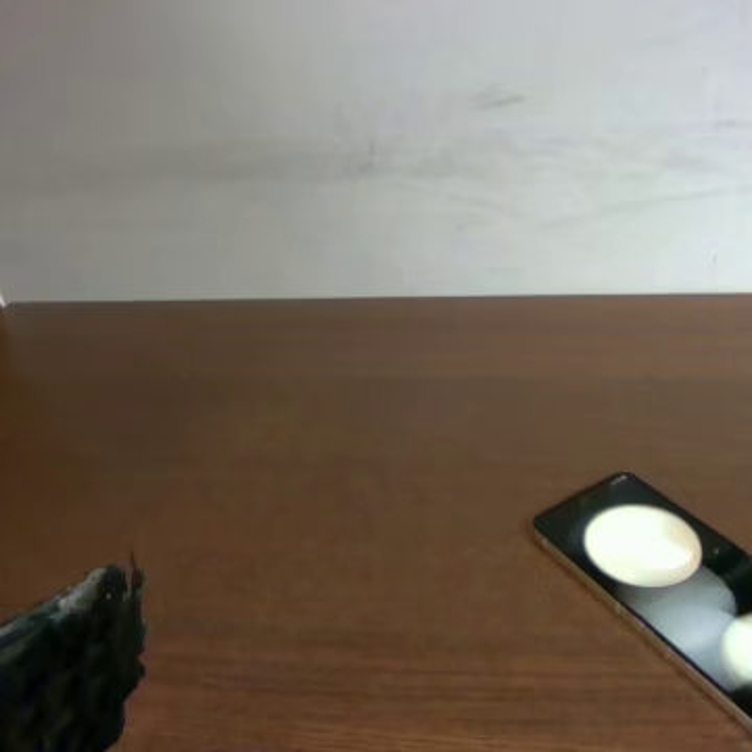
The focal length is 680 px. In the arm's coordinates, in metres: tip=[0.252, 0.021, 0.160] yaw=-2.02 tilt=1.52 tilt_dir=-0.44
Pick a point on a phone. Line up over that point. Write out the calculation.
Phone: at (692, 588)
Where the gripper would land: below the image
Offset right in the image ≈ 0.090 m
Offset up in the image ≈ 0.159 m
Image right, in the arm's axes = (cos(yaw), sin(yaw)) = (cos(-2.02), sin(-2.02)) = (-0.434, -0.901)
Image up, in the arm's axes = (-sin(yaw), cos(yaw)) = (0.901, -0.434)
Move = offset right * image right + offset up * image up = 0.090 * (-0.434, -0.901) + 0.159 * (0.901, -0.434) = (0.104, -0.150) m
Target = tip + move = (0.252, 0.021) + (0.104, -0.150) = (0.356, -0.129) m
Length of the move = sqrt(0.104^2 + (-0.150)^2) = 0.183 m
Already lined up (within 0.02 m)? 0.183 >= 0.02, so no
